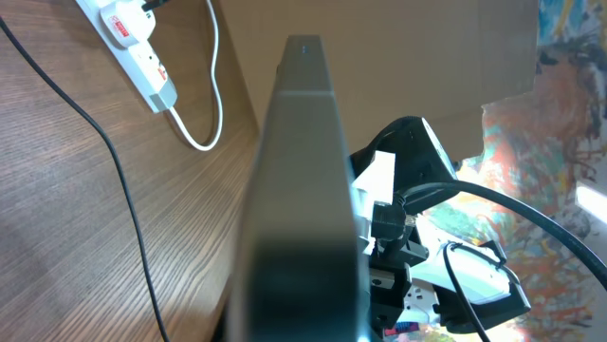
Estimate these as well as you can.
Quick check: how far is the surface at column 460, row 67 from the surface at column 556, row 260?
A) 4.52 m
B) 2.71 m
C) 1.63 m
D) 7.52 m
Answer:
B
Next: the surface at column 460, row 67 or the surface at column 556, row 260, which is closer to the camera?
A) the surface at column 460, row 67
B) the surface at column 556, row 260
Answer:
A
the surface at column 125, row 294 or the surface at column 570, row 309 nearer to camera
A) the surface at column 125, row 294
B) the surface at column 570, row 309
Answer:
A
